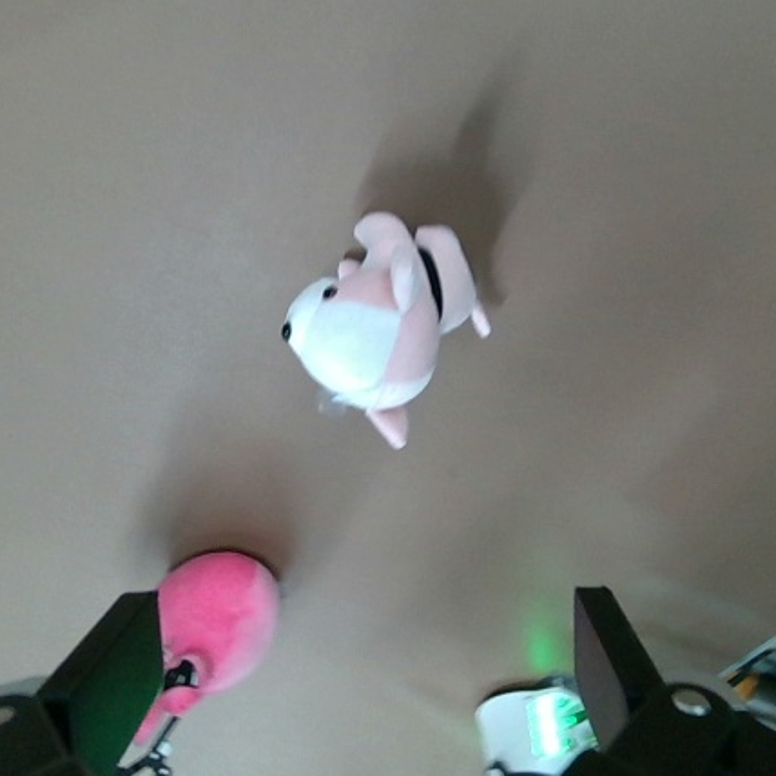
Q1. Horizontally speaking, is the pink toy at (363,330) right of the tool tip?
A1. No.

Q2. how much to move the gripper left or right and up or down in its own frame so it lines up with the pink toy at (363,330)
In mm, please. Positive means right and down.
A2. (-21, -31)

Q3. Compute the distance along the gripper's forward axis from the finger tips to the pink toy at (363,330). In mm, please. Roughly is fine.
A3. 330

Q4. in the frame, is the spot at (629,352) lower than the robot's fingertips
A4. No.

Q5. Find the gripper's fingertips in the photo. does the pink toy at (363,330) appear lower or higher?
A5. Higher.

